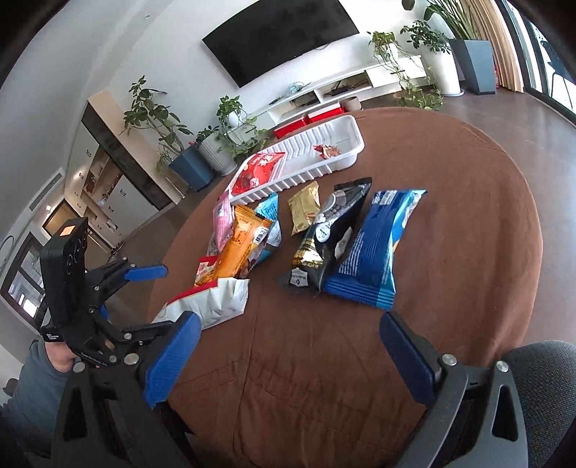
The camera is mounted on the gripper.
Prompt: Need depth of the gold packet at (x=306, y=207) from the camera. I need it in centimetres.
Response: roughly 24.9 cm

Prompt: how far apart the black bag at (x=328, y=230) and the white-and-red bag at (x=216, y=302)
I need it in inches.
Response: roughly 5.3 in

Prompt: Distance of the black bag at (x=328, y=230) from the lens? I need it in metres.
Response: roughly 0.196 m

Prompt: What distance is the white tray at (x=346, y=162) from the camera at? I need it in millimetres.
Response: roughly 286 mm

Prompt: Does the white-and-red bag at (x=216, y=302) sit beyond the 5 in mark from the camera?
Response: yes

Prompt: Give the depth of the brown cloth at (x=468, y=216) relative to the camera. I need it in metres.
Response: roughly 0.149 m

